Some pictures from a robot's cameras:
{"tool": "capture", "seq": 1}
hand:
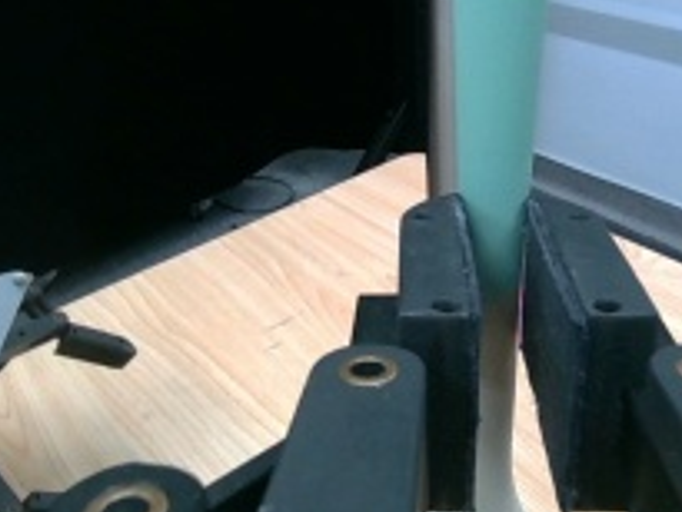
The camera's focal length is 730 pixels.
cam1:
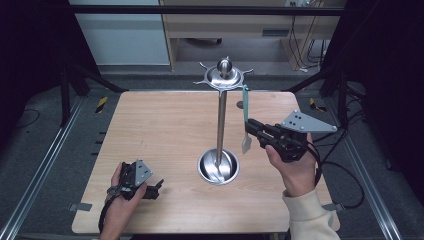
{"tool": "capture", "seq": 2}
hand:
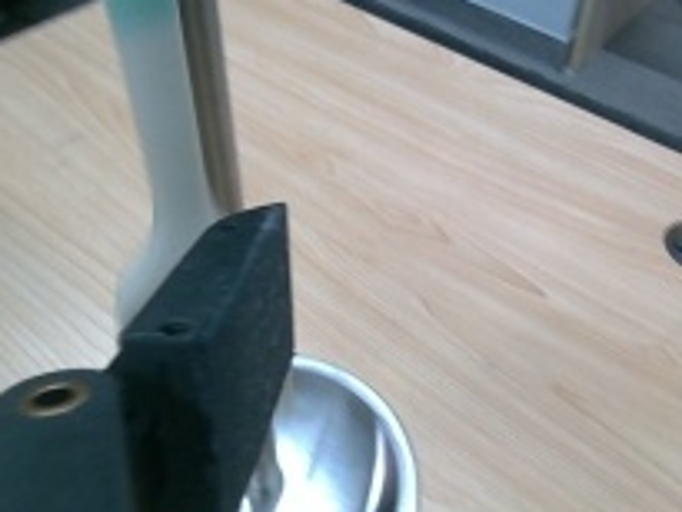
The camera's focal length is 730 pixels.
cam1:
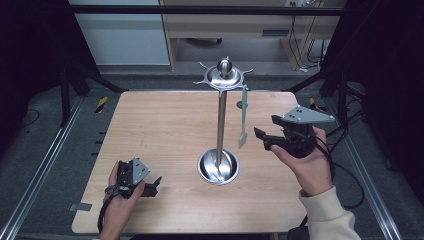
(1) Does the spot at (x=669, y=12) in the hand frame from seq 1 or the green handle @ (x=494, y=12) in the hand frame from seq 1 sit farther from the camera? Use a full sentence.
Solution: The spot at (x=669, y=12) in the hand frame from seq 1 is the farther one.
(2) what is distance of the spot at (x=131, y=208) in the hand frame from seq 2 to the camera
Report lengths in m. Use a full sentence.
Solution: The spot at (x=131, y=208) in the hand frame from seq 2 sits about 0.49 m away.
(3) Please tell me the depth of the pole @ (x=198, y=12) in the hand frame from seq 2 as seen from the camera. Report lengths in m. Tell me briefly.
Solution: Close to 0.16 m.
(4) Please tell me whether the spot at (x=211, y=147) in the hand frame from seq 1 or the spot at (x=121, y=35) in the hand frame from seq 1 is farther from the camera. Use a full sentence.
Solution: That's the spot at (x=211, y=147) in the hand frame from seq 1.
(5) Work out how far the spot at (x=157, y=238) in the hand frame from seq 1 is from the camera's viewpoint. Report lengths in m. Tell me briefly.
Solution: Approximately 1.63 m.
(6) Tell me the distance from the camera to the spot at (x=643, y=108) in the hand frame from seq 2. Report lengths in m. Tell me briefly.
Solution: Depth: 1.54 m.
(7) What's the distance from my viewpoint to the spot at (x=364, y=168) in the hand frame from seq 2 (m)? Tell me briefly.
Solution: Looks like 0.52 m.
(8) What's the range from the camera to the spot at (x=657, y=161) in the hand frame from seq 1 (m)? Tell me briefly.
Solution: 1.62 m.
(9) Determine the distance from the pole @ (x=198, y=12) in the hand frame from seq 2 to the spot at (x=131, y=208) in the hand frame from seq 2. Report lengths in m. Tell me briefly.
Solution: I get 0.34 m.
